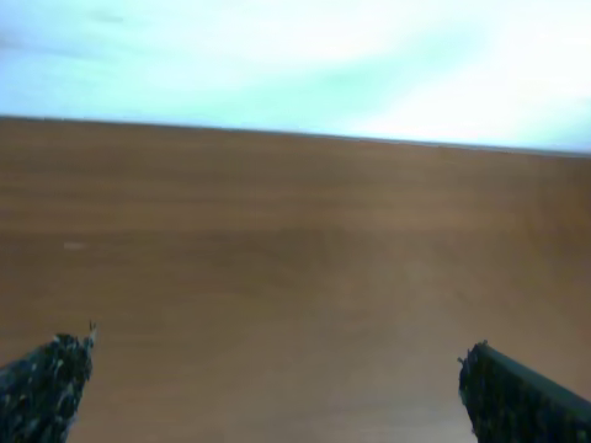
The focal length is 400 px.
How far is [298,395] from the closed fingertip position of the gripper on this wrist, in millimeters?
404

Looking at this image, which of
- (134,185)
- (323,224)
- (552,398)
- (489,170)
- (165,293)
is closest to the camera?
(552,398)

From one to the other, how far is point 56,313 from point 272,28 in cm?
37.8

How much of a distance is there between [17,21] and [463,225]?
0.610 metres

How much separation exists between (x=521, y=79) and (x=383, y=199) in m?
0.234

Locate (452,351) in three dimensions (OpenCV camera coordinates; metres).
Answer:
(0.210, 0.174, 0.540)

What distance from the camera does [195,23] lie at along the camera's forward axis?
1.276 ft

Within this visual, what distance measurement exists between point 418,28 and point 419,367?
0.403m

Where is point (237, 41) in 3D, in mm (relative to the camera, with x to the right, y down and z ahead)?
(-61, -188, 415)

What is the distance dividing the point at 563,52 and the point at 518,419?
0.544 metres

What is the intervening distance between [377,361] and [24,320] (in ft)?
1.336

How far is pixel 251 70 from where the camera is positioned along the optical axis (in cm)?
45.9

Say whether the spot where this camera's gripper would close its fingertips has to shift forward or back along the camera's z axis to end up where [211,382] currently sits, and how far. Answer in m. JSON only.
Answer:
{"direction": "forward", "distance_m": 0.346}

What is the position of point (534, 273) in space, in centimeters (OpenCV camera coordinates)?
(37.0, 8.1, 62.8)

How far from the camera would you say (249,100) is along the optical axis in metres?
0.509

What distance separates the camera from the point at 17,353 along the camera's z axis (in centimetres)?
39.7

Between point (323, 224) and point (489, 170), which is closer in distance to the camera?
point (323, 224)

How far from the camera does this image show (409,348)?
52.3 centimetres

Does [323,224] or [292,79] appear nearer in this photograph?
[292,79]

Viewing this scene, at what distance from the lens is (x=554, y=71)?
51.8cm

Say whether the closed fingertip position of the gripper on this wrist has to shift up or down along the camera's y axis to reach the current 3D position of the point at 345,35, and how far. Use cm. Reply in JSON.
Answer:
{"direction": "up", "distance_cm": 23.1}

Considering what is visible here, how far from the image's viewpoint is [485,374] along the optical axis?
0.299 feet

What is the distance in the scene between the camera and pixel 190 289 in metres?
0.470

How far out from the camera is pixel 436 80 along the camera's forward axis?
513mm

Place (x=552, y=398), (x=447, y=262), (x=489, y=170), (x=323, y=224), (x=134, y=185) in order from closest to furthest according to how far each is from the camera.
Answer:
(x=552, y=398), (x=134, y=185), (x=323, y=224), (x=447, y=262), (x=489, y=170)

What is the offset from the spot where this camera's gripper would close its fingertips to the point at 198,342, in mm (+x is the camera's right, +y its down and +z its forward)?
(-106, 105, 357)

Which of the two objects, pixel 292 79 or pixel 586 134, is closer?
pixel 292 79
